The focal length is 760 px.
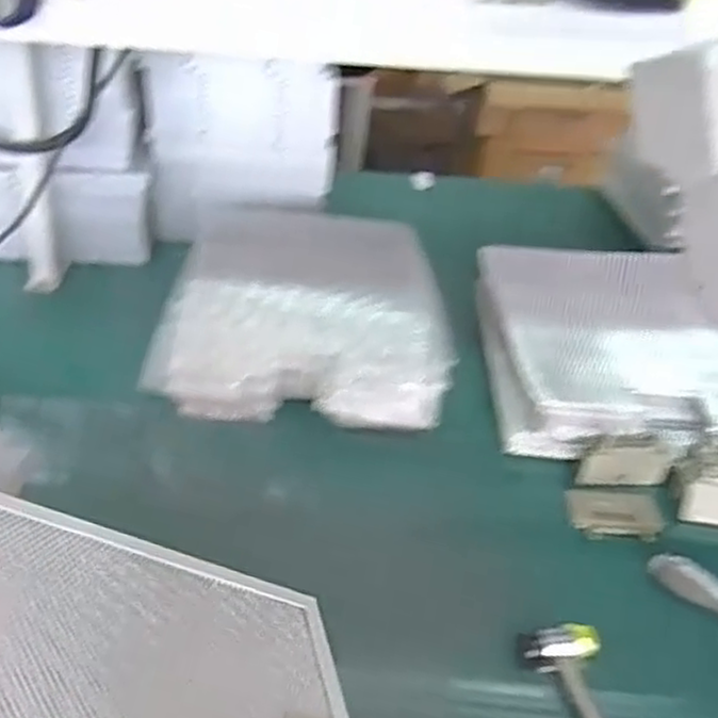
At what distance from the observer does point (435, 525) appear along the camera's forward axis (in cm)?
112.3

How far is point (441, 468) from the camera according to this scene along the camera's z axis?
3.651ft

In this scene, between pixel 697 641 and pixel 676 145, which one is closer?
pixel 676 145

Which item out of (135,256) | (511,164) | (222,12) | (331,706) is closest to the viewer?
(331,706)

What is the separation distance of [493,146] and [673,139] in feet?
7.924

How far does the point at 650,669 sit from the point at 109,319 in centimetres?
84.2

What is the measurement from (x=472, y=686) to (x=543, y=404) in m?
0.516

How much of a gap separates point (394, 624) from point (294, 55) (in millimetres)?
815

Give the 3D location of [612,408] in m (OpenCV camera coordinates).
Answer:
(0.255, 0.049, 0.819)

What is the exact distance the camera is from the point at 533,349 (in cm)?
89.0

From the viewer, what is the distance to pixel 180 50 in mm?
951

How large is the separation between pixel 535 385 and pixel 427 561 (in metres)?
0.402

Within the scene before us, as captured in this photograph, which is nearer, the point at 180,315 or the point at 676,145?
the point at 676,145

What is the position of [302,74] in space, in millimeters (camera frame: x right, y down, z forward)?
(-77, -378, 991)

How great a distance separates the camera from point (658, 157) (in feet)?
1.180

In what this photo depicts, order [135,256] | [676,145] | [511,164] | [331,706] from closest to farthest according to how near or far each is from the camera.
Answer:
[676,145] < [331,706] < [135,256] < [511,164]

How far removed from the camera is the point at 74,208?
97.9 centimetres

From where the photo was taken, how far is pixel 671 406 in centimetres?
83.6

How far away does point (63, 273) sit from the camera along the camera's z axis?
101.1 centimetres

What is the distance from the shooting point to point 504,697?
1.113m

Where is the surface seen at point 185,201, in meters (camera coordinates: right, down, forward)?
(-0.249, -0.226, 1.062)

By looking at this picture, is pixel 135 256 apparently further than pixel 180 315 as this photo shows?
Yes

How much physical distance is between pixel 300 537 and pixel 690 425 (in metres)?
0.557
